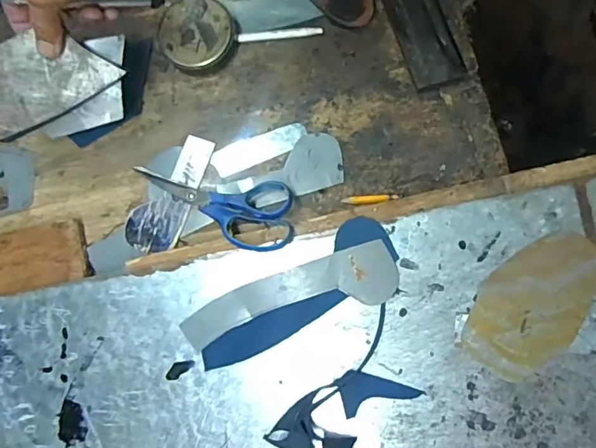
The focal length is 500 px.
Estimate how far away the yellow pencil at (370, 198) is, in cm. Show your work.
Opposite edges: (341, 201), (398, 197)
Real span parallel to the image plane ~ 5.8 cm
Span in the image = sqrt((398 - 341)**2 + (201 - 197)**2) = 57 px
Distance = focal length * real span / span in the image = 500 * 5.8 / 57 = 50.9 cm
